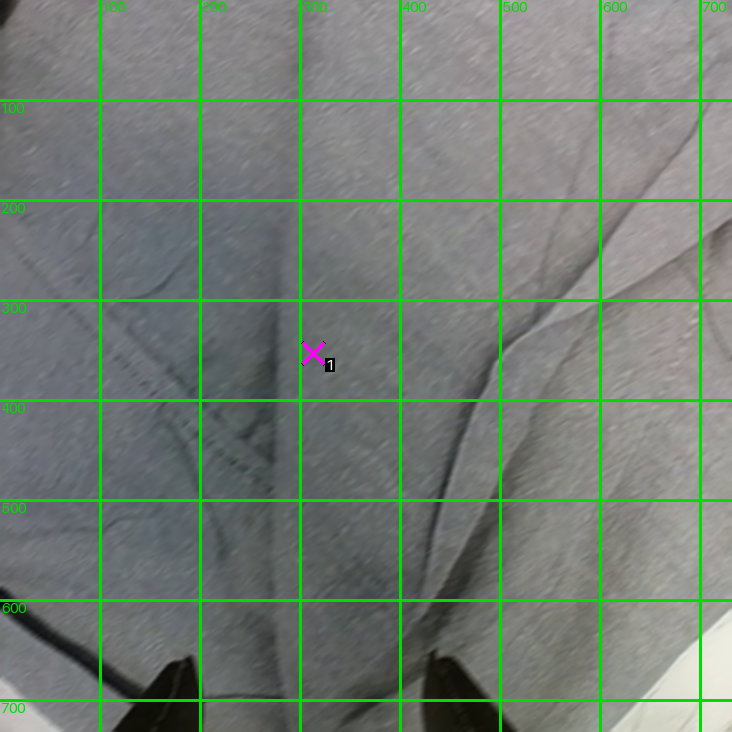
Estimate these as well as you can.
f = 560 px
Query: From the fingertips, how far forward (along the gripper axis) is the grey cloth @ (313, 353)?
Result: around 0.046 metres
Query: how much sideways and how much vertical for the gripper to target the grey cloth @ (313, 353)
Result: right: 0.000 metres, up: 0.047 metres
